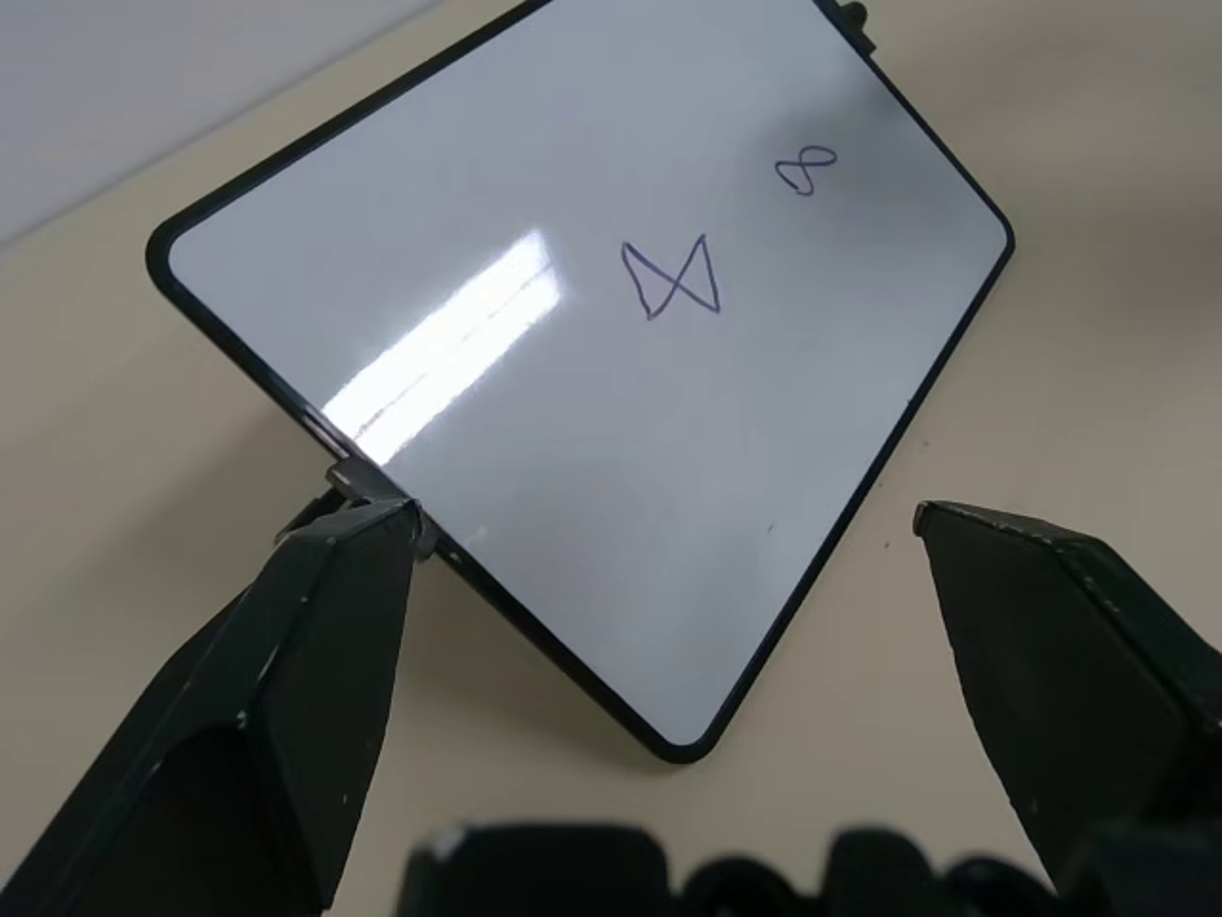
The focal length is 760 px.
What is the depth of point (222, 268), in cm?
17.5
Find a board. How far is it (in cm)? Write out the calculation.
Position in the image: (631, 277)
Edge pixels: (408, 74), (861, 496)
Apparent size = sqrt((861 - 408)**2 + (496 - 74)**2) = 619 px
Real size ~ 19.3 cm
Distance = focal length * real size / apparent size = 760 * 19.3 / 619 = 23.7 cm
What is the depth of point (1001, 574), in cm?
8.2
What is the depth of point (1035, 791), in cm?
7.5
